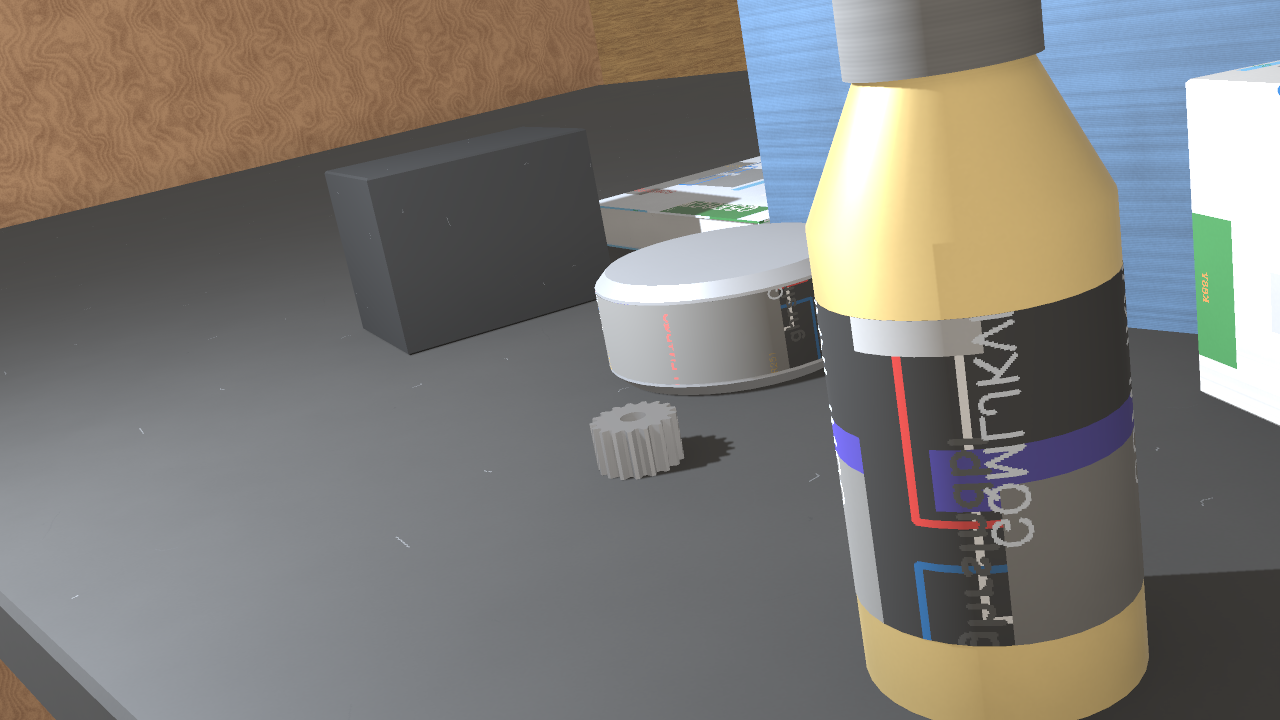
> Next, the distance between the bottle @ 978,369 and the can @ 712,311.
Roughly 18.9 cm
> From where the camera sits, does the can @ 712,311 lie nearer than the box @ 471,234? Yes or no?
Yes
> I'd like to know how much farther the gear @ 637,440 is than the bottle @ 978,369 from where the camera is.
Roughly 14.3 cm
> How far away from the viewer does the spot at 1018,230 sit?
Roughly 17.1 cm
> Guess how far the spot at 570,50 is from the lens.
Roughly 176.7 cm
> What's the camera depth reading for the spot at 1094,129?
Roughly 35.5 cm
